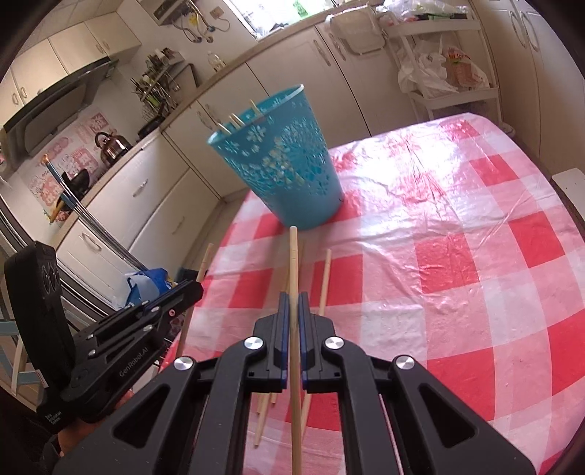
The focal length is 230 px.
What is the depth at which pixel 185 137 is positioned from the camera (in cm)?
118.7

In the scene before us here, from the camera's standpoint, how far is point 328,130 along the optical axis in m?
1.021

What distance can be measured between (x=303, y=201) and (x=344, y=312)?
0.444ft

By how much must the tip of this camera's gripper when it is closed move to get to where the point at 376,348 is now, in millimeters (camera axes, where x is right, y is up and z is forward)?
(64, -46, 28)

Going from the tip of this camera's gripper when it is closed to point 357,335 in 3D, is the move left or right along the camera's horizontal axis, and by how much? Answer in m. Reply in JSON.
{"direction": "right", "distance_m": 0.052}

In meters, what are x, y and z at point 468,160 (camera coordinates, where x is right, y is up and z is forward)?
(0.232, 0.112, 0.216)

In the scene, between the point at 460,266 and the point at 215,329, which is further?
the point at 215,329

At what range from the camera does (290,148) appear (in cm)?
21.2

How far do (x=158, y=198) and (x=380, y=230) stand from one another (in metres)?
1.306

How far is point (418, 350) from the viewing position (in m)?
0.138

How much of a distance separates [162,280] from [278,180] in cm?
64.7

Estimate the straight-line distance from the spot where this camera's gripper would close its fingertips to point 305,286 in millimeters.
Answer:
109

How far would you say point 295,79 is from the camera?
32.72 inches

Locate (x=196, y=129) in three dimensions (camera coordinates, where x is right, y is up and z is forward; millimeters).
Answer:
(-585, 694, 1134)

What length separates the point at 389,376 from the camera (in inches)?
2.42

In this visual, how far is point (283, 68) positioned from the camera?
797 millimetres

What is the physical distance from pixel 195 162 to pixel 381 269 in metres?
1.486

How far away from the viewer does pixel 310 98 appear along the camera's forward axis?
901 millimetres

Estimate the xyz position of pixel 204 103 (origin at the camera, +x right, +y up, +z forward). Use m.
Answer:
(-0.497, 0.777, 0.992)

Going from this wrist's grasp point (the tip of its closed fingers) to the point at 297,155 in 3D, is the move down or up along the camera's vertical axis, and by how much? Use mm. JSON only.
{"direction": "up", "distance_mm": 129}

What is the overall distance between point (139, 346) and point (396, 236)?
240 millimetres

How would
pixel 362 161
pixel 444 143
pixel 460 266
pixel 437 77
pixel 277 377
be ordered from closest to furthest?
pixel 277 377
pixel 460 266
pixel 444 143
pixel 362 161
pixel 437 77

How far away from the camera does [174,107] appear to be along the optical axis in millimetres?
1334

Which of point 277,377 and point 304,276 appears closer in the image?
point 277,377

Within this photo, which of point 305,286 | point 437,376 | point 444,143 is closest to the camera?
point 437,376

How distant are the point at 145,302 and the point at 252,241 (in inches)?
7.87

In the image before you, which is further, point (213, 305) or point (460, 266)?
point (213, 305)
